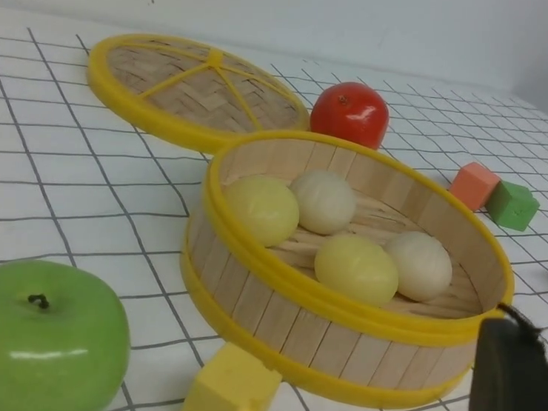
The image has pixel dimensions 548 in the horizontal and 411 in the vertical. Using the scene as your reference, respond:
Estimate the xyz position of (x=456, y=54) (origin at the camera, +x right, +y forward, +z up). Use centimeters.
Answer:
(28.5, 103.4, 23.7)

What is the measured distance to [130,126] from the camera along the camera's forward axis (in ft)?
1.87

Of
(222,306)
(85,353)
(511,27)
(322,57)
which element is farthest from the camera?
(511,27)

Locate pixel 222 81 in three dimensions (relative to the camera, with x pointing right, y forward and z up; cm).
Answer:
(-4.9, 64.1, 11.9)

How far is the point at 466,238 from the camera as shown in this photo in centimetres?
49.7

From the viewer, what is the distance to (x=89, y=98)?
0.58 metres

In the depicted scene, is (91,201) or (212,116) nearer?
(91,201)

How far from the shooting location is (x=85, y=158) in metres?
0.51

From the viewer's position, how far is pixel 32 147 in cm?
49.1

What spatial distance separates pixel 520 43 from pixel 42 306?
1.00 metres

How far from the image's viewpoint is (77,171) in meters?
0.49

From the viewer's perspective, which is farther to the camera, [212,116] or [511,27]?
[511,27]

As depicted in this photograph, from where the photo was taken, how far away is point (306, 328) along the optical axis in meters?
0.37

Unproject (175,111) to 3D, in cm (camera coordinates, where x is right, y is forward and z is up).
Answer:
(-8.5, 58.3, 8.2)

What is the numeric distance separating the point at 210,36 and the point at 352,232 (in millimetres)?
411

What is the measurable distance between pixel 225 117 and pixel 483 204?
0.28m

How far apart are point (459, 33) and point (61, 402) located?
886 mm

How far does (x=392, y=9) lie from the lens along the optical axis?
0.92 m

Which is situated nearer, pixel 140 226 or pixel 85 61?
pixel 140 226

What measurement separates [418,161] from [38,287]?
52.6 cm

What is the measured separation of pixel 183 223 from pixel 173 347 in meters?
0.12

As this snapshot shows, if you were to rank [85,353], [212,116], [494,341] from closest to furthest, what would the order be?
[494,341] < [85,353] < [212,116]

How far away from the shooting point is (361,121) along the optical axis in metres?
0.63
